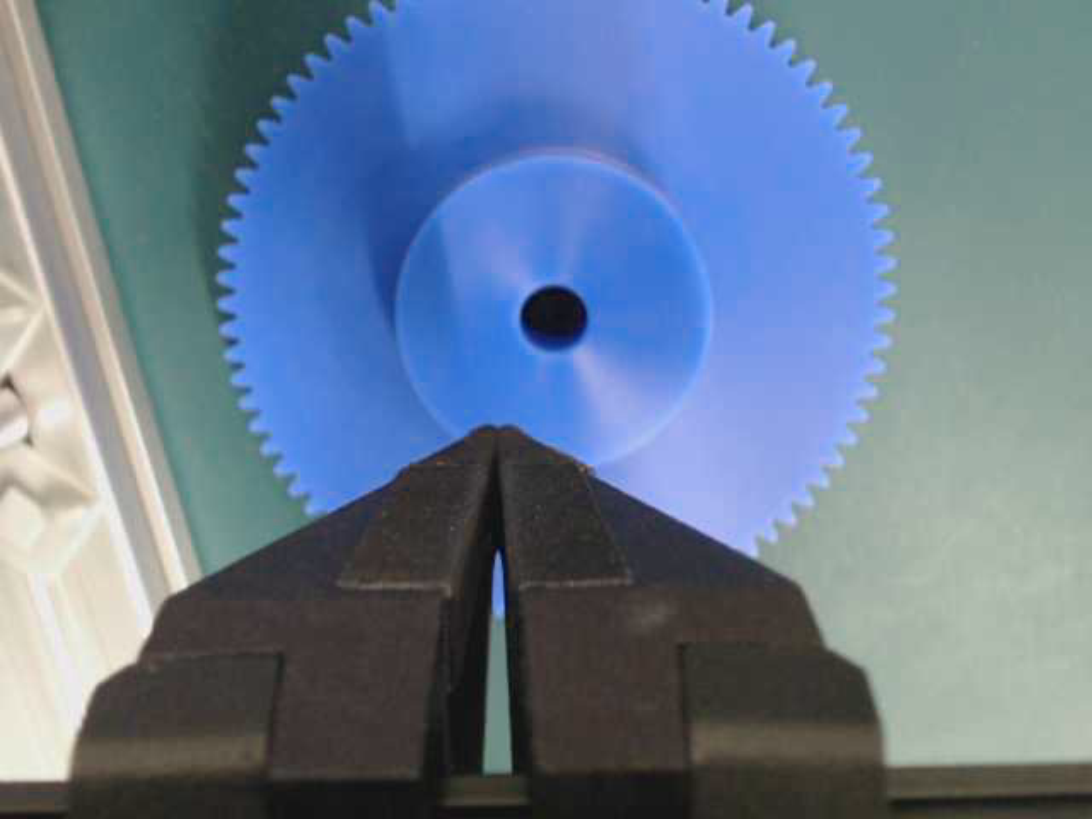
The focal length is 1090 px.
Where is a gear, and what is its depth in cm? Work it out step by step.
Position in the image: (563, 273)
Edges: (226, 231), (893, 291)
Apparent size = √((893 − 226)² + (291 − 231)²) = 670 px
True size ≈ 12.8 cm
Distance = focal length × true size / apparent size = 1090 × 12.8 / 670 = 20.8 cm
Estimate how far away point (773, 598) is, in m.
0.09
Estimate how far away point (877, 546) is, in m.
0.23
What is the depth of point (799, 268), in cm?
20.6
